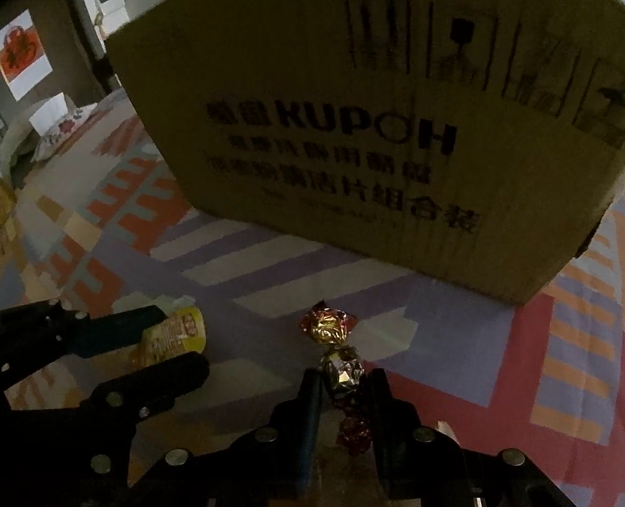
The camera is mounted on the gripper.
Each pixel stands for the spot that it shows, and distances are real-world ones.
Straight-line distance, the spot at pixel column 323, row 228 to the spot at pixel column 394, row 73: 3.9 inches.
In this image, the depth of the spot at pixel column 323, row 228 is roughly 6.3 inches.
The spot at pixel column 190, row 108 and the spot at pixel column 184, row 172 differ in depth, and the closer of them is the spot at pixel column 190, row 108.
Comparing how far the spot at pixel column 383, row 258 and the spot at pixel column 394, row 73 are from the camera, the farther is the spot at pixel column 383, row 258.
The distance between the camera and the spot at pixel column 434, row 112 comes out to 3.0 inches.
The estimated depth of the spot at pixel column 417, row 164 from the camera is 3.8 inches.
